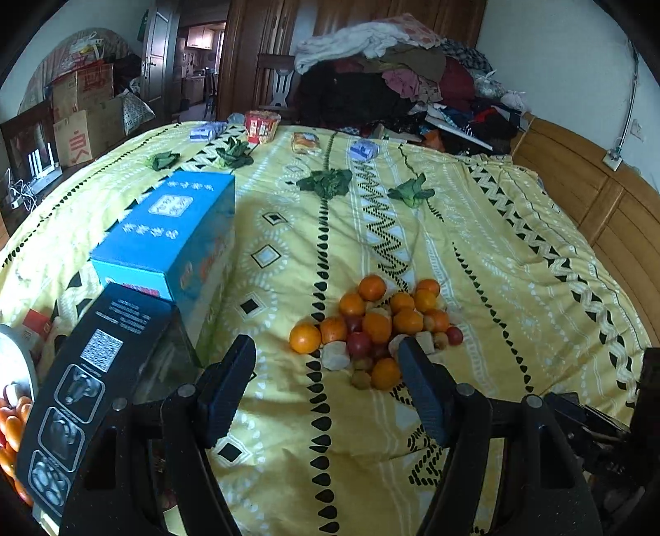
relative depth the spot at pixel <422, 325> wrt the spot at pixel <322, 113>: -0.877 m
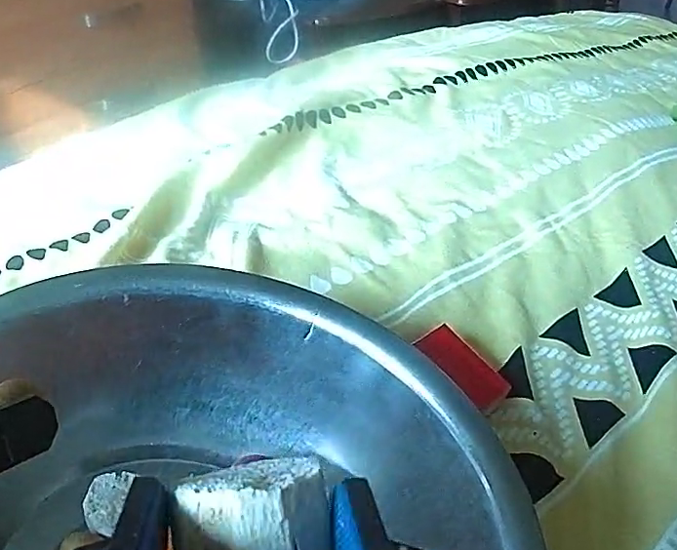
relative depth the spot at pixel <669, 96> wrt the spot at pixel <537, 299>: 0.316 m
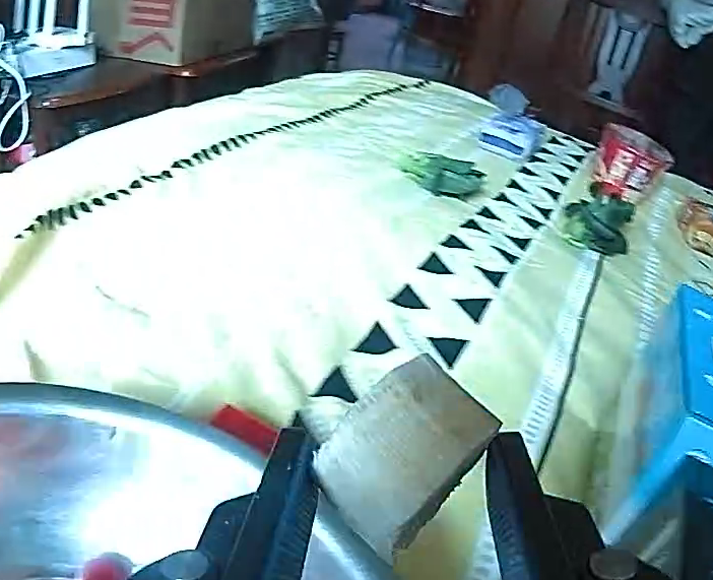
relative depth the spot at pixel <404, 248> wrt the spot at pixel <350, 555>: 0.378 m
